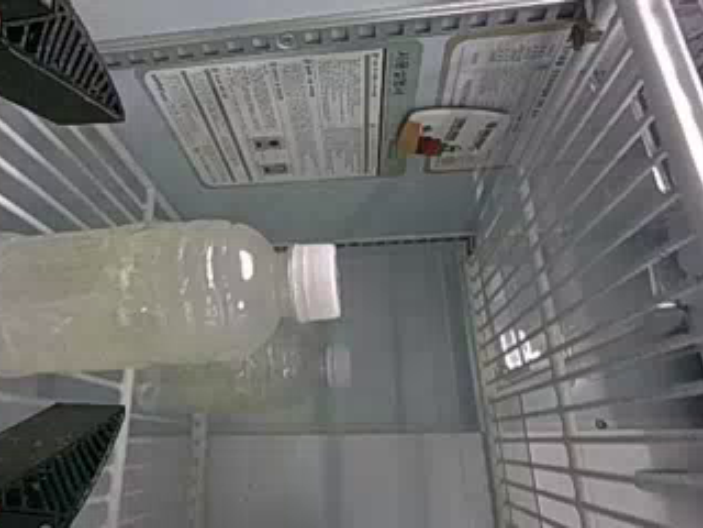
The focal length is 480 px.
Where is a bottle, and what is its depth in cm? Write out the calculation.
Position in the image: (170, 291)
Endpoints: (135, 224), (145, 367)
Size in the image = sqrt((145 - 135)^2 + (367 - 224)^2) = 143 px
Actual size ≈ 5.6 cm
Distance = focal length * actual size / size in the image = 480 * 5.6 / 143 = 18.8 cm
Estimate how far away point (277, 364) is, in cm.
32.5
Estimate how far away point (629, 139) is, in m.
0.199
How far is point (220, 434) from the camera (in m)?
0.476
